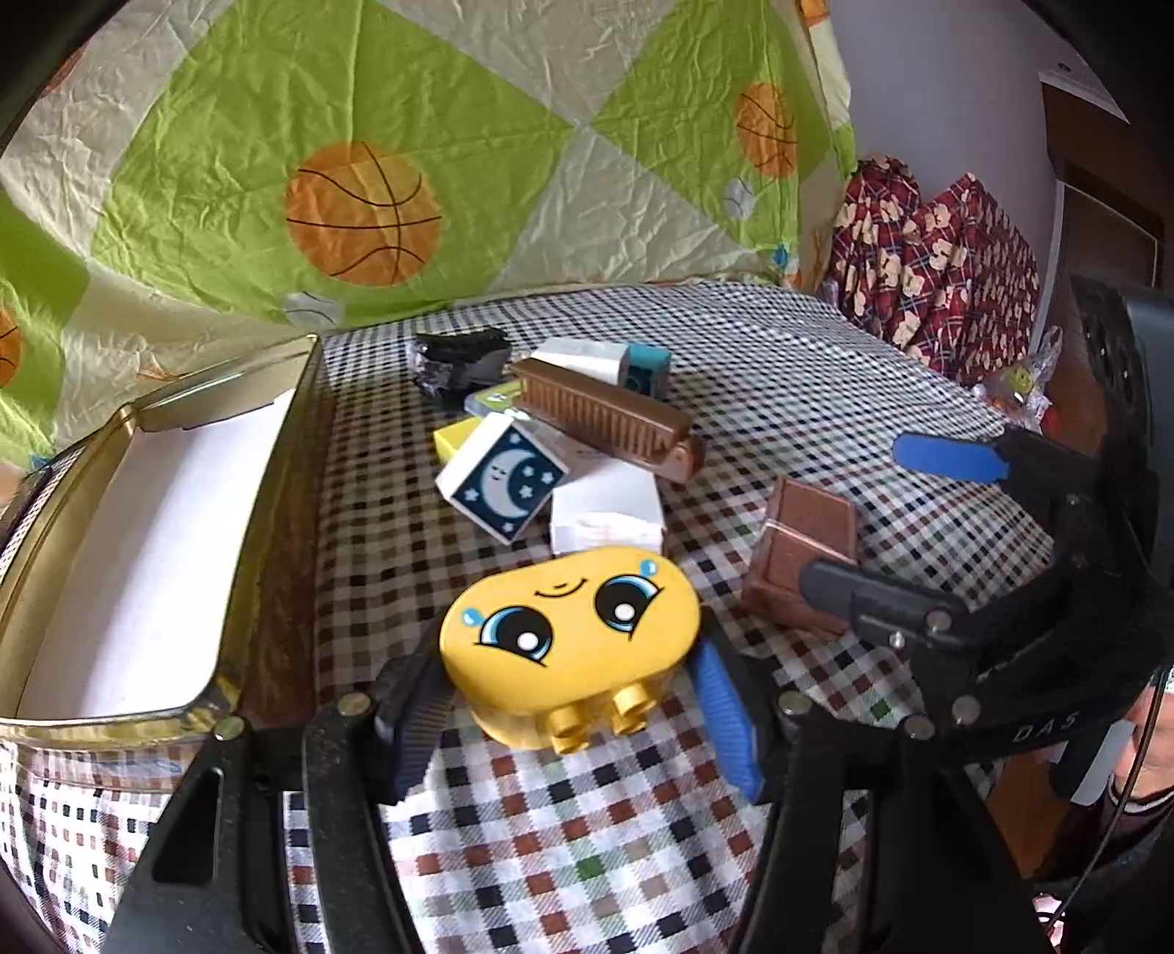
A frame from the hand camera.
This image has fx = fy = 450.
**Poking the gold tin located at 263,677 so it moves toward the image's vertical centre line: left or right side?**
Left.

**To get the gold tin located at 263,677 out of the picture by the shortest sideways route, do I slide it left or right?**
Left.

